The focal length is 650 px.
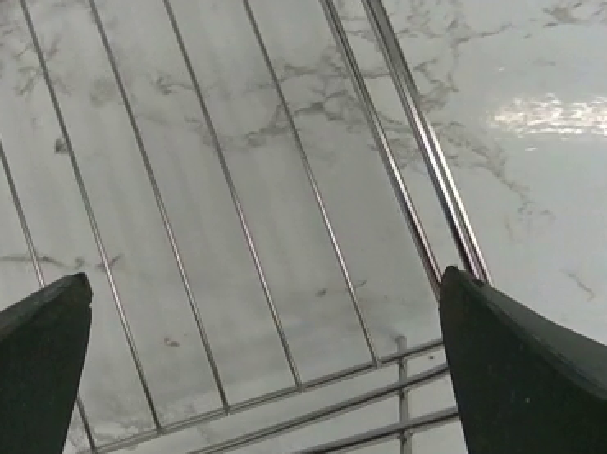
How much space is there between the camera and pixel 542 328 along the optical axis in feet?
0.351

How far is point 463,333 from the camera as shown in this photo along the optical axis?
133 millimetres

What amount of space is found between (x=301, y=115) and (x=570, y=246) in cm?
11.4

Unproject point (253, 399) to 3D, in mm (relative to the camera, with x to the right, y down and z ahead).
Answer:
(-21, 71, 266)

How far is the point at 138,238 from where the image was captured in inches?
10.95

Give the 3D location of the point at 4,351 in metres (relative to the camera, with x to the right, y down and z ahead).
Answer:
(-0.047, 0.020, 0.099)

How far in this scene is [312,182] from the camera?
260mm

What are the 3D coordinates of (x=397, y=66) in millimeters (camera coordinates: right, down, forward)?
(37, -63, 253)

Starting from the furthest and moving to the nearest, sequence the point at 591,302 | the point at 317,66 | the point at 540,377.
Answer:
the point at 317,66 → the point at 591,302 → the point at 540,377

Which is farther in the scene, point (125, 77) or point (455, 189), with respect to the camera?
point (125, 77)

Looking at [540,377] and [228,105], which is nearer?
[540,377]

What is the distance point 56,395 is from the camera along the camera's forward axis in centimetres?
12.3

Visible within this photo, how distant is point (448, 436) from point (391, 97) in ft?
0.434

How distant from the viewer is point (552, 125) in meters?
0.241

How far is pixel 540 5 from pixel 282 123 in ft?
0.353

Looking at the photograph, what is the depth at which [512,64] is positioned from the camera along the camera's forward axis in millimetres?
243

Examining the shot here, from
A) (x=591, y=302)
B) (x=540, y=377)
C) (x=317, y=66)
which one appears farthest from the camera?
(x=317, y=66)

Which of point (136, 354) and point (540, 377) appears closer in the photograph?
point (540, 377)

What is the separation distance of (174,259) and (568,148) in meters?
0.162

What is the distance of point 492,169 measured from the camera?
245mm

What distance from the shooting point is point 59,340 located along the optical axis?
0.125 metres

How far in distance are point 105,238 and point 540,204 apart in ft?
0.592
